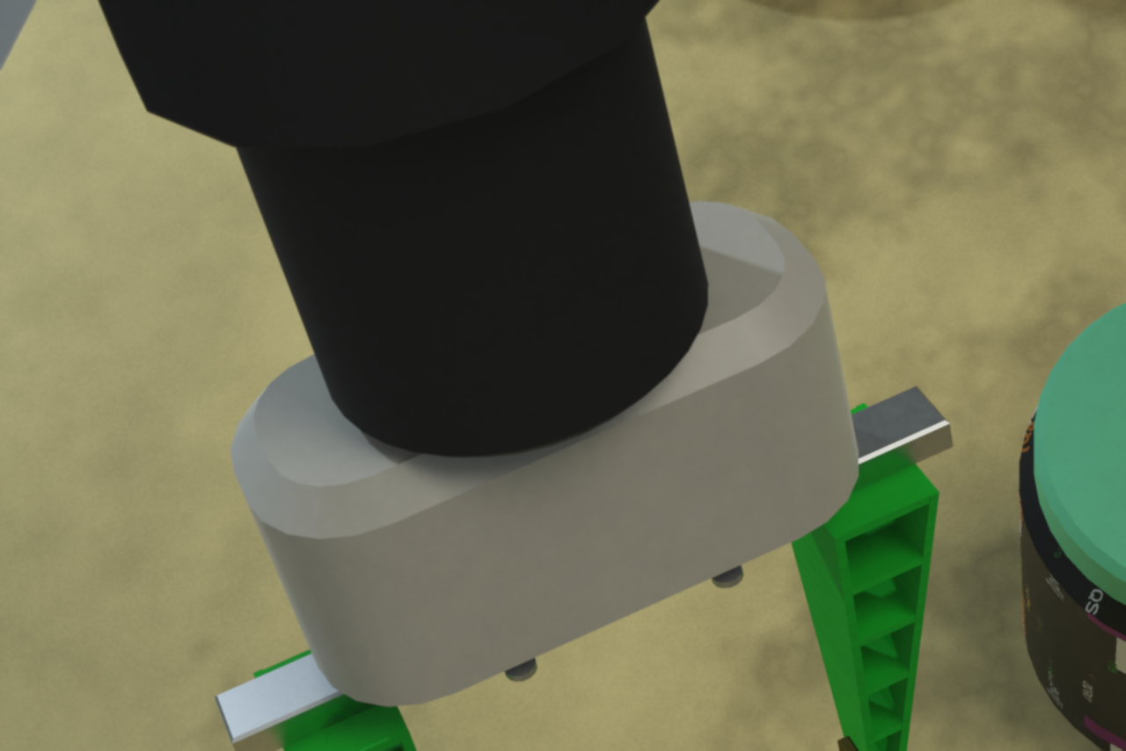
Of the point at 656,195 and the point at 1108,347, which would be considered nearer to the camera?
the point at 656,195

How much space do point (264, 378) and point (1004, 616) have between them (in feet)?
0.70

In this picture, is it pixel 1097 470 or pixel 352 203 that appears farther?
pixel 1097 470

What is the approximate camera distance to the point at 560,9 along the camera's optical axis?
0.855 ft

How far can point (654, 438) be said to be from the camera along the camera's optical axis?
1.054 feet

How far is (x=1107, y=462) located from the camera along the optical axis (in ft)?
1.56

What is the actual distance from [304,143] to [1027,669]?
341 mm

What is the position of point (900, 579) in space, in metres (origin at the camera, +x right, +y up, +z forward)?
(0.055, -0.033, 0.380)

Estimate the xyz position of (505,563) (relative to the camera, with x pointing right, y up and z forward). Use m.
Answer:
(-0.008, -0.026, 0.324)

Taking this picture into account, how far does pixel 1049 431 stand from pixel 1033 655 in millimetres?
87

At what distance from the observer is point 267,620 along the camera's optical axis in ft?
1.98

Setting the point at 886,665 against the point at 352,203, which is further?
the point at 886,665

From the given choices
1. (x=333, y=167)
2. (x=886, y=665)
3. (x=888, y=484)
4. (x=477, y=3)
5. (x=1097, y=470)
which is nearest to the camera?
(x=477, y=3)

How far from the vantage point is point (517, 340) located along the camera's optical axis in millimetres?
294

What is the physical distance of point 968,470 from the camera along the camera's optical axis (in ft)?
1.93

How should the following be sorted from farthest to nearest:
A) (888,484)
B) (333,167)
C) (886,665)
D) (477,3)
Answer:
(886,665), (888,484), (333,167), (477,3)

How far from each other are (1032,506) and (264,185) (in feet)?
0.82

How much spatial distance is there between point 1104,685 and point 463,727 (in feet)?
0.53

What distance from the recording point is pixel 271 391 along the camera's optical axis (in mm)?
332

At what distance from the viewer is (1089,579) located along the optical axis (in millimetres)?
477

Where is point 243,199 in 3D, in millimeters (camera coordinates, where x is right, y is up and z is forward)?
(-93, 51, 674)

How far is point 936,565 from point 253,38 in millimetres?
356

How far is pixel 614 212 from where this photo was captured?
29.2 cm
